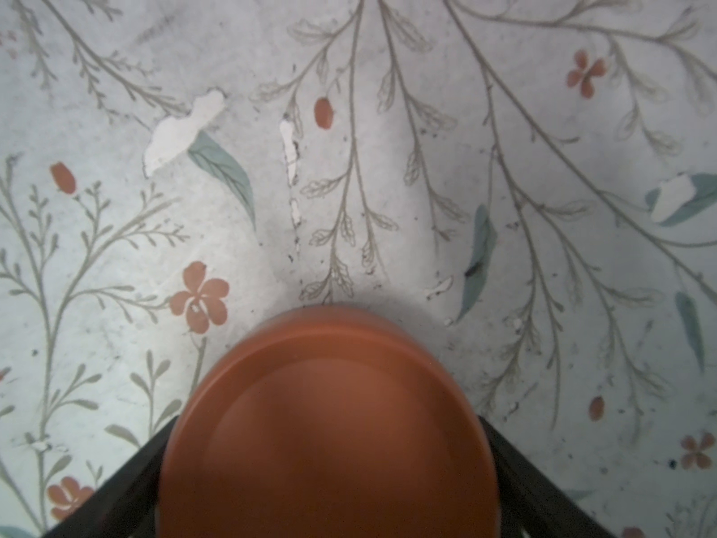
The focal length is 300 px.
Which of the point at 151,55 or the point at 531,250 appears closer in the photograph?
the point at 151,55

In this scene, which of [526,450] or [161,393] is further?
[526,450]

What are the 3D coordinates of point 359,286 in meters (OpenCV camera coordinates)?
(0.000, 0.005, 0.096)

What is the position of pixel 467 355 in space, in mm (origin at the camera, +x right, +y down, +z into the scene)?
(35, 27, 105)

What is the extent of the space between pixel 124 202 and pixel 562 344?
5.77 inches

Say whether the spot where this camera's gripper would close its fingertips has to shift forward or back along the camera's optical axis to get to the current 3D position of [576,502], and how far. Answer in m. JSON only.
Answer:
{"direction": "forward", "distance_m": 0.022}

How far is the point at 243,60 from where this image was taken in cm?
8.3

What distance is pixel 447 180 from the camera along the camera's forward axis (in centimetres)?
9.6

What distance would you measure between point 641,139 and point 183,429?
0.154 meters

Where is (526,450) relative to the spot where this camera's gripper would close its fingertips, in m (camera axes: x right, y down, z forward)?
(0.067, 0.010, 0.017)

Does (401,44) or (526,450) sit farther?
(526,450)

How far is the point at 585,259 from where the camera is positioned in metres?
0.106

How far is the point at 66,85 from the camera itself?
0.251 feet

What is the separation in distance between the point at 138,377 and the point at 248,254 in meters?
0.051

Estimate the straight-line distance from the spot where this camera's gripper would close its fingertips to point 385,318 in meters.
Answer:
0.039

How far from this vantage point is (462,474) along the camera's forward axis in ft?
0.252

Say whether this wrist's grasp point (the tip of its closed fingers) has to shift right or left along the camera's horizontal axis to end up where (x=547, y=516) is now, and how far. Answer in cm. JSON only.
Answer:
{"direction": "right", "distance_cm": 4.7}

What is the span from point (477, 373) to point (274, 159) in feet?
0.303

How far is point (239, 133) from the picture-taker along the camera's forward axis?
0.085 m

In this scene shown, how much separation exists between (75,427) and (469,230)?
0.459ft

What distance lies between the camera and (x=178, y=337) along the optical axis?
9.0cm

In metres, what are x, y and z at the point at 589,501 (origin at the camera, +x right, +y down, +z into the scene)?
(0.082, 0.078, 0.119)

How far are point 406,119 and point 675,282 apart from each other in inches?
4.08

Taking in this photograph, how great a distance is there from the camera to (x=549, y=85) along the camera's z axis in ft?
0.317

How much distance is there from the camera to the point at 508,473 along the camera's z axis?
0.077 m
